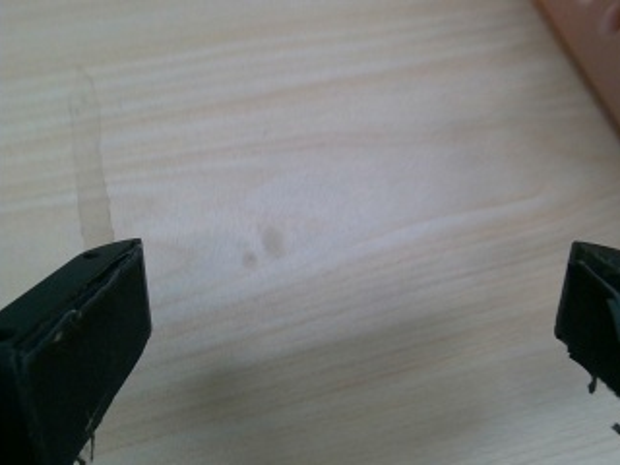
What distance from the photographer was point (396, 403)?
0.116m

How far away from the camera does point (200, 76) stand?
0.503 ft

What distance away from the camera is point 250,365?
0.119m

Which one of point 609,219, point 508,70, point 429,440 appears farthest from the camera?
point 508,70

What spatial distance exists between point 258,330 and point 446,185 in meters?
0.076

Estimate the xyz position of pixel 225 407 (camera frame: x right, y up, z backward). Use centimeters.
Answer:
(-2.3, -4.8, -11.5)

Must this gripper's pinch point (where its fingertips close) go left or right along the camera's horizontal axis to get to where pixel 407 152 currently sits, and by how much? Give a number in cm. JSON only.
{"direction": "right", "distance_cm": 2.3}

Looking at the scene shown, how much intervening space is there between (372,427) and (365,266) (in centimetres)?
4.5

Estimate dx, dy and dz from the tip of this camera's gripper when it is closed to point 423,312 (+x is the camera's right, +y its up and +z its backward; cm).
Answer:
(2.3, -1.6, -1.1)

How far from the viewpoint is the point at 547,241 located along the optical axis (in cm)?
13.2

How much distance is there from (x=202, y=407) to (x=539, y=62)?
0.546ft

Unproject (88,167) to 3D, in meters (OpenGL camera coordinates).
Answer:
(-0.074, 0.022, -0.140)

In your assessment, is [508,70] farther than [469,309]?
Yes

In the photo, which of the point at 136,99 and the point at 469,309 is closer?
the point at 469,309

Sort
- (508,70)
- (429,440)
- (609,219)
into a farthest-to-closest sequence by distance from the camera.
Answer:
(508,70)
(609,219)
(429,440)

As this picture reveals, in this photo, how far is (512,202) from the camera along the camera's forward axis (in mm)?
137

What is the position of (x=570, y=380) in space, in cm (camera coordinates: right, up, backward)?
(7.4, -4.2, -11.8)

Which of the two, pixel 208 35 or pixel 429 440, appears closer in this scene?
pixel 429 440

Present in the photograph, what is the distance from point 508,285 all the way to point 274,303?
2.81 inches

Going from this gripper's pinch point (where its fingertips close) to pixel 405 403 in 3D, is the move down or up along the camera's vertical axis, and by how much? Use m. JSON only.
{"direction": "down", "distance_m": 0.040}

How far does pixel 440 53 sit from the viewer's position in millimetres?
158

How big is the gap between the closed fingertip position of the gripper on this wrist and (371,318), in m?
0.022

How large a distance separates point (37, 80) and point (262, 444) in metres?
0.147

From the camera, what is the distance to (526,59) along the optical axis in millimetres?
157

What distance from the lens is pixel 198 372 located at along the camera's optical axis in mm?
119

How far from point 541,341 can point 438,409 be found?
3.7 centimetres

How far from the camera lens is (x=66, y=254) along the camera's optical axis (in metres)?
0.130
